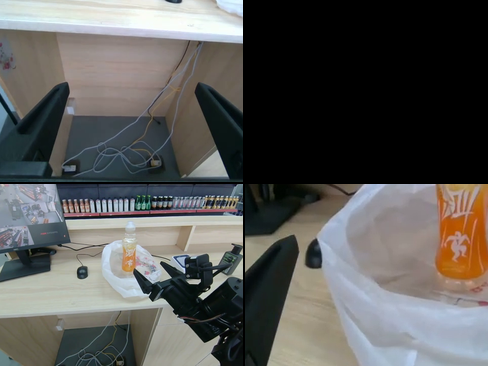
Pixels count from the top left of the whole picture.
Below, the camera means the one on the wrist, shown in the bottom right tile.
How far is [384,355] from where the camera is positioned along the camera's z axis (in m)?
0.24

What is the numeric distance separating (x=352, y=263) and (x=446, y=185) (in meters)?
0.13

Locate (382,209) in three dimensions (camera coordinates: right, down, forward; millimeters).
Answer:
(21, -83, 346)

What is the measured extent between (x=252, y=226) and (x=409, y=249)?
0.36 metres

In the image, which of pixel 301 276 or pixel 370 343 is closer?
pixel 370 343

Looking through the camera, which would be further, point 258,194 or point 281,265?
point 258,194

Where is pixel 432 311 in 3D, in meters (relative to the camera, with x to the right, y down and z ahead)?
(0.064, 0.035, 0.268)

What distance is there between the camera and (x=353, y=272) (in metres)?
0.28

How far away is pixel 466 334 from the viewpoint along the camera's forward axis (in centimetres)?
24.9

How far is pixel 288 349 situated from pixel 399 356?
0.14 m

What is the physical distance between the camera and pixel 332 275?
26.7cm

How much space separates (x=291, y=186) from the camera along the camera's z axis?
74.1 centimetres

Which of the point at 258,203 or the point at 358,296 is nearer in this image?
the point at 358,296

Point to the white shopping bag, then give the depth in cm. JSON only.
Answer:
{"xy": [406, 332], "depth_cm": 25.1}

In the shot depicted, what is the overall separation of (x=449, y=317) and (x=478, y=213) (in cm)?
12.0

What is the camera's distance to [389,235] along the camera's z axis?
0.38 meters

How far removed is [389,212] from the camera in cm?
36.0

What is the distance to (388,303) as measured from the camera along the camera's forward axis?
0.871ft

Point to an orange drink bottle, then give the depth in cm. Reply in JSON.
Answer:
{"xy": [464, 202], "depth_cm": 28.5}
